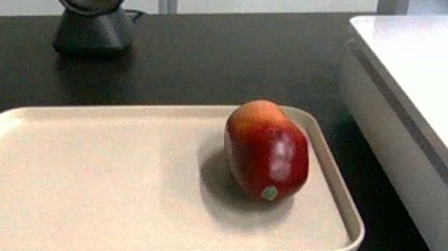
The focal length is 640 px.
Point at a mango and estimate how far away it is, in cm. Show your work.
Location: (267, 149)
Endpoints: (232, 173), (300, 127)
Apparent span = √((300 - 232)² + (173 - 127)²) = 82 px
Real span ≈ 6.5 cm
Distance from the camera = focal length × real span / apparent span = 640 × 6.5 / 82 = 50.7 cm
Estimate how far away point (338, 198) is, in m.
0.485
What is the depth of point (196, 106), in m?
0.611
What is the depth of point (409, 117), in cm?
44.7
